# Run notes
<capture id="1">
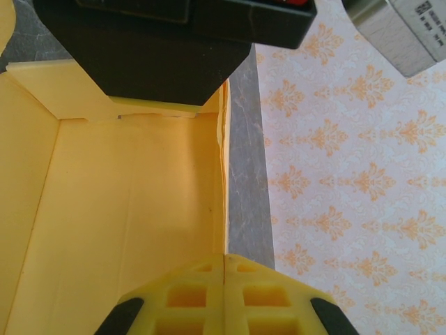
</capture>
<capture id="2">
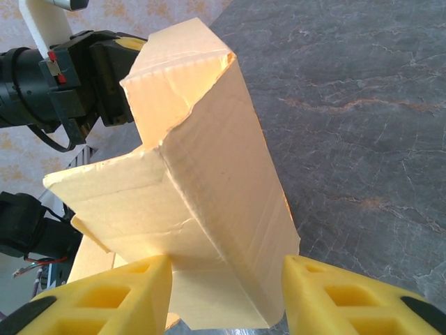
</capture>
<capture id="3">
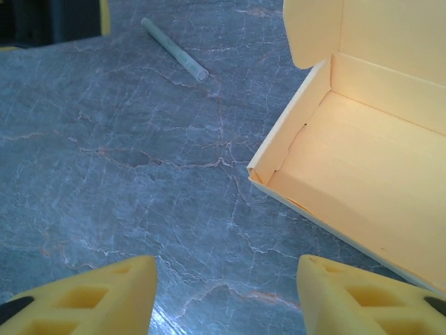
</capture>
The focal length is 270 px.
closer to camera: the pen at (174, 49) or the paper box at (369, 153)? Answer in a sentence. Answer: The nearer to the camera, of the pen at (174, 49) and the paper box at (369, 153), is the paper box.
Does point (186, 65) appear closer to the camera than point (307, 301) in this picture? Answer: nope
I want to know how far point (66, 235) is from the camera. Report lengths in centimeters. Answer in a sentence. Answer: The camera's distance to point (66, 235) comes out to 24.2cm.
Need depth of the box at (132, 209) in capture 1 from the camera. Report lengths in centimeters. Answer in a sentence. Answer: Looking through the camera, the box at (132, 209) in capture 1 is about 14.3cm away.
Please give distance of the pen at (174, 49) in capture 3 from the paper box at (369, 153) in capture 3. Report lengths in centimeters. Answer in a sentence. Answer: The distance of the pen at (174, 49) in capture 3 from the paper box at (369, 153) in capture 3 is about 21.3cm.
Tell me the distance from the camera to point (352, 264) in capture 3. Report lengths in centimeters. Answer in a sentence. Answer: The estimated depth of point (352, 264) in capture 3 from the camera is 17.6cm.
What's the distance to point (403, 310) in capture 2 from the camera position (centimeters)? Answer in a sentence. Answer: Point (403, 310) in capture 2 lies at roughly 5.9cm from the camera.
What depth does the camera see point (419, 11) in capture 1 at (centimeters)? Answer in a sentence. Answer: The z-distance from the camera to point (419, 11) in capture 1 is 7.5cm.
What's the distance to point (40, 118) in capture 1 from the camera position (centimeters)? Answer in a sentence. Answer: From the lens, point (40, 118) in capture 1 is about 14.3cm away.
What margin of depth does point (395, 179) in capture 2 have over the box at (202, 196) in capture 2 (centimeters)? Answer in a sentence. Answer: The additional distance from the camera to point (395, 179) in capture 2, beyond the box at (202, 196) in capture 2, is 15.2cm.
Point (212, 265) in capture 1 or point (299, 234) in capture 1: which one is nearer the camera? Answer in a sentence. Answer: Between point (212, 265) in capture 1 and point (299, 234) in capture 1, the one more in the foreground is point (212, 265) in capture 1.
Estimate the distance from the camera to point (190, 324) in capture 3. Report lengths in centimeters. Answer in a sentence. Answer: From where the picture was taken, point (190, 324) in capture 3 is about 18.9cm away.
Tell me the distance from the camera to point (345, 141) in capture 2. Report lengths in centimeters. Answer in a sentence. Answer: Looking through the camera, point (345, 141) in capture 2 is about 27.0cm away.
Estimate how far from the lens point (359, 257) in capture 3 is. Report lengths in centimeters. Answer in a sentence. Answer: The camera sees point (359, 257) in capture 3 at a depth of 17.6cm.
